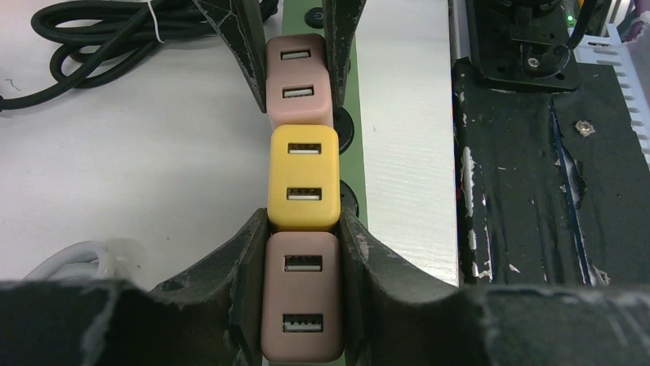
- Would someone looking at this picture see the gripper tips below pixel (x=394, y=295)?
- No.
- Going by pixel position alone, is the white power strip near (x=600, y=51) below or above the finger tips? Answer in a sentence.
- The white power strip near (x=600, y=51) appears above the finger tips in the shot.
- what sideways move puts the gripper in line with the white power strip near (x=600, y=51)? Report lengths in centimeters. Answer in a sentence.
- With respect to the gripper tips, the lateral displacement of the white power strip near (x=600, y=51) is 22.4 centimeters to the right.
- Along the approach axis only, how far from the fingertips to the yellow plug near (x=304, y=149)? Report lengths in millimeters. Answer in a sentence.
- Ignoring sideways offset, the yellow plug near (x=304, y=149) is ahead of the fingertips along the approach axis by 11 millimeters.
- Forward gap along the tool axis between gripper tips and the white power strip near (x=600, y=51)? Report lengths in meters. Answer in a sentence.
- For the fingertips to be even with the white power strip near (x=600, y=51), the arm must advance 0.157 meters.
